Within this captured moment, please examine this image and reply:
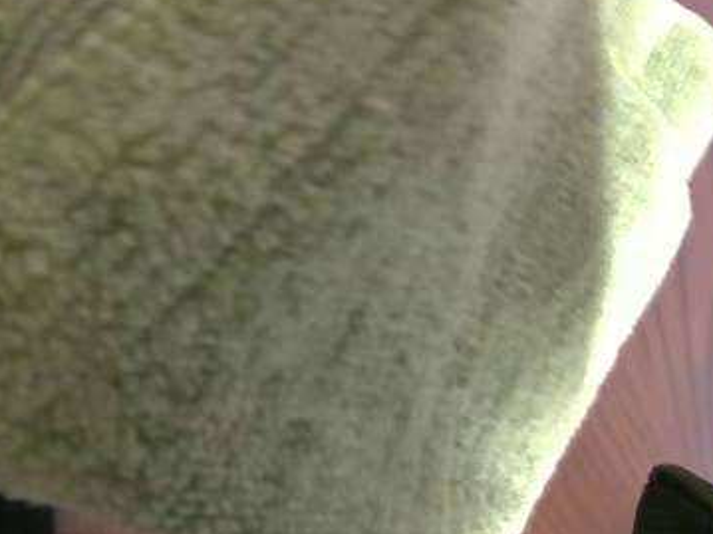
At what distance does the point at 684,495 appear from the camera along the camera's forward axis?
0.271 feet

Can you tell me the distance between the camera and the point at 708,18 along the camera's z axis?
0.636 feet

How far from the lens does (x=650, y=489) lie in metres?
0.092

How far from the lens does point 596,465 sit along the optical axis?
0.229 meters

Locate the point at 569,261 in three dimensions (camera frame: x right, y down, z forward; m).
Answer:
(0.042, -0.001, 0.129)

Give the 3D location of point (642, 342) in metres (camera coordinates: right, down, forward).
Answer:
(0.099, 0.026, 0.226)

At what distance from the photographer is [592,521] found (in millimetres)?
242

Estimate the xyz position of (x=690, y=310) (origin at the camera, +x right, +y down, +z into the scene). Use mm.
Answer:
(126, 17, 247)

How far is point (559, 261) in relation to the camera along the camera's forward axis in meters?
0.126

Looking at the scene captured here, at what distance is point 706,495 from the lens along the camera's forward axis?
0.264ft

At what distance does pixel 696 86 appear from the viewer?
16.3cm

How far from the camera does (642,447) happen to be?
254 millimetres
